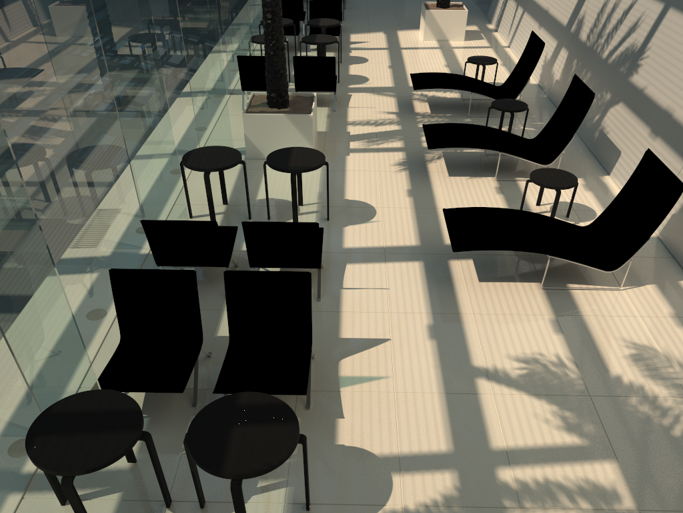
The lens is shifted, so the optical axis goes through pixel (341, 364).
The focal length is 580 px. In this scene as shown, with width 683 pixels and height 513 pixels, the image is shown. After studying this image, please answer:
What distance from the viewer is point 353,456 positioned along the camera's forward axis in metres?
4.39

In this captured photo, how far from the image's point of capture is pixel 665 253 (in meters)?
6.64

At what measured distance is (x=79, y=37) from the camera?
482cm

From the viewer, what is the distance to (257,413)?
3.65 meters

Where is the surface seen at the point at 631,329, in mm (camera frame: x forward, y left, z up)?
(5575, -2778, 337)

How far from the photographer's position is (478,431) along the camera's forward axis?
458 cm

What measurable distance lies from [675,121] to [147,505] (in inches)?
285

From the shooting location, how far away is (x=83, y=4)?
4891 millimetres

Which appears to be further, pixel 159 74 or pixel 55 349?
pixel 159 74

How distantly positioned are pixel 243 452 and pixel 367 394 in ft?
5.56

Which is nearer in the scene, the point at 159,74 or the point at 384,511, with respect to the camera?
the point at 384,511

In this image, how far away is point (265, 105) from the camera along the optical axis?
8521 mm

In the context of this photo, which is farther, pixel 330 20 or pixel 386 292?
pixel 330 20

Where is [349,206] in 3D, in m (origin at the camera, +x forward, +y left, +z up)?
(7.48, -0.11, 2.04)

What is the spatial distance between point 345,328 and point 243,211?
272 cm

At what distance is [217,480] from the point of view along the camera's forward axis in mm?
4212

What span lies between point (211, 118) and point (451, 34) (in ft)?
27.5

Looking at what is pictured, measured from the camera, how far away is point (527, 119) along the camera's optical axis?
32.6 feet

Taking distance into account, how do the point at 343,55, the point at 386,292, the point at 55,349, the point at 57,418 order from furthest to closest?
the point at 343,55 → the point at 386,292 → the point at 55,349 → the point at 57,418

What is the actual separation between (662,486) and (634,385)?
1.08 meters

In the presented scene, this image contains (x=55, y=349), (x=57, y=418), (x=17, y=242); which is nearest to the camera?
(x=17, y=242)

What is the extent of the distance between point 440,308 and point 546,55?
8.30m

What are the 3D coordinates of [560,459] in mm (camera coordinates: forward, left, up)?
(4376, -1649, -709)
